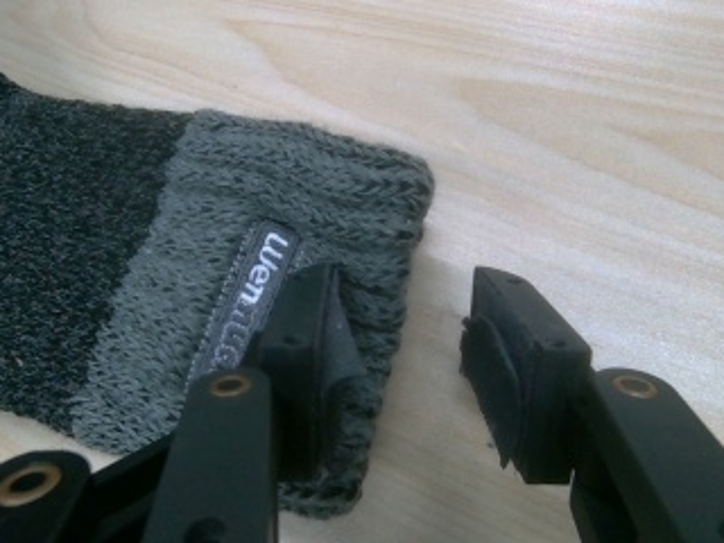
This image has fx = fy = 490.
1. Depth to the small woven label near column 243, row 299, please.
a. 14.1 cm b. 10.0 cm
b
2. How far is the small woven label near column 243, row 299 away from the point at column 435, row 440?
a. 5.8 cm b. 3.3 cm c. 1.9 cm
a
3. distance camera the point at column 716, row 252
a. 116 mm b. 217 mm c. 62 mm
a
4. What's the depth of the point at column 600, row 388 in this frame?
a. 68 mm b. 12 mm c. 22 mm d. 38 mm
a
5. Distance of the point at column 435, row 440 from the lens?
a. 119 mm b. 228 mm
a
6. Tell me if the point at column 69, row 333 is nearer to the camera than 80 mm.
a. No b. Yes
a
